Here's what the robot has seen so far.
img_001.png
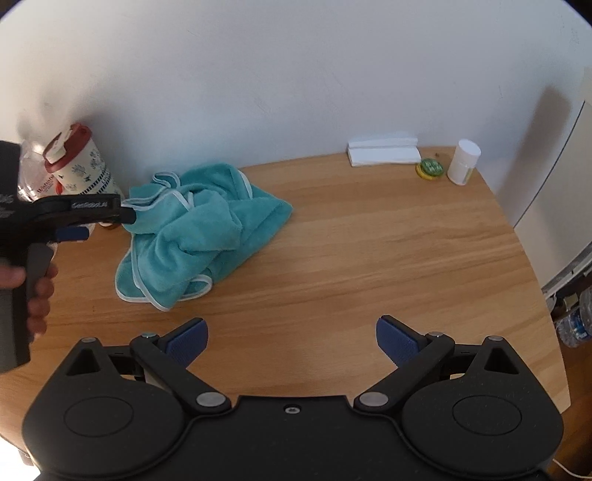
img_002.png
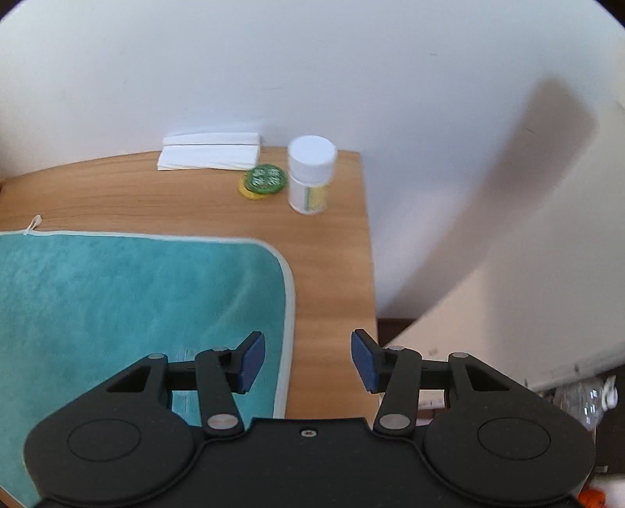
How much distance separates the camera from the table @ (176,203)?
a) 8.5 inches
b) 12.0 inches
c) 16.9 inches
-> b)
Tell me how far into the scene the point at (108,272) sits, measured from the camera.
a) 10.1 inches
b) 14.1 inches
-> a)
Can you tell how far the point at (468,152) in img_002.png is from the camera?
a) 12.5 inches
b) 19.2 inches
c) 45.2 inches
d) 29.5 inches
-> a)
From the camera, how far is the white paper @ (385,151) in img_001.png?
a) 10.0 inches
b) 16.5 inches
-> b)
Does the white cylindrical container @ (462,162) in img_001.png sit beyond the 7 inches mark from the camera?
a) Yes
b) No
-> a)
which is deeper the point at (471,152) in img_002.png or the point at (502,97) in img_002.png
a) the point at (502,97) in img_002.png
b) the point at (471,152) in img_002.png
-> b)
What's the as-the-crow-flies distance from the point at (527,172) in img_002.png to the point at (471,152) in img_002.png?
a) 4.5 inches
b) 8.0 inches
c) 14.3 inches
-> a)
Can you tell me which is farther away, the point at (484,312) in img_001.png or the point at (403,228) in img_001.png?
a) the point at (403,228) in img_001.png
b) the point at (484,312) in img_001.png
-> a)
